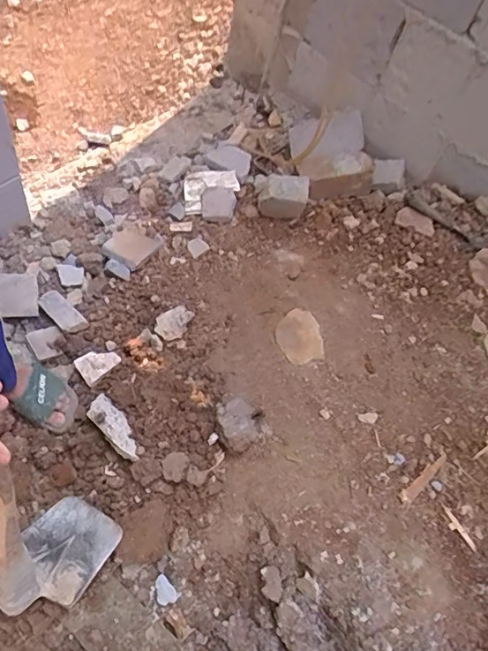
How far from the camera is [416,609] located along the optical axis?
78.4cm

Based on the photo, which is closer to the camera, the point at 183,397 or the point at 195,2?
the point at 183,397

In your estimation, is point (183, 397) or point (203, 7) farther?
point (203, 7)

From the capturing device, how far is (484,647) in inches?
29.94

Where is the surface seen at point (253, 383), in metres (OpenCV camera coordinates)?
(0.019, 0.127, 1.051)

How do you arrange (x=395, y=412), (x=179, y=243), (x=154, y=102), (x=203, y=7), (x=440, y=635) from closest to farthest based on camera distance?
(x=440, y=635) < (x=395, y=412) < (x=179, y=243) < (x=154, y=102) < (x=203, y=7)

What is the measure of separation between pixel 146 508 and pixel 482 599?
0.610 metres

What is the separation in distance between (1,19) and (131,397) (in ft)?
5.074

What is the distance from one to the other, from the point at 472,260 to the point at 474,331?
216 millimetres

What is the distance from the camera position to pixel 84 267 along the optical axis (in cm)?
122.1

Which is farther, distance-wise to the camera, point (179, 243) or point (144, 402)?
point (179, 243)

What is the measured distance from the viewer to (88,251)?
125.6cm

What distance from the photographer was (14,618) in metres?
0.776

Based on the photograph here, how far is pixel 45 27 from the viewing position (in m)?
1.804

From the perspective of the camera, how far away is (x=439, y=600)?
0.800m

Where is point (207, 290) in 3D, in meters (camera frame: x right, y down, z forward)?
(-0.095, -0.084, 1.271)

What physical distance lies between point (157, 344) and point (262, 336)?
24.1 cm

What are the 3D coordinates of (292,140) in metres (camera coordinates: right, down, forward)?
(0.143, -0.559, 1.652)

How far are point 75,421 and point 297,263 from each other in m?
0.677

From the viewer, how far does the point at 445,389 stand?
3.604ft

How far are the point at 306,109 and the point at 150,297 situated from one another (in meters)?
0.806

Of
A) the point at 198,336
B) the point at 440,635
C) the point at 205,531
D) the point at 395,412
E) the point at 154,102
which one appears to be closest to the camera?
the point at 440,635

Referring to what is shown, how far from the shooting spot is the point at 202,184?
1469 mm
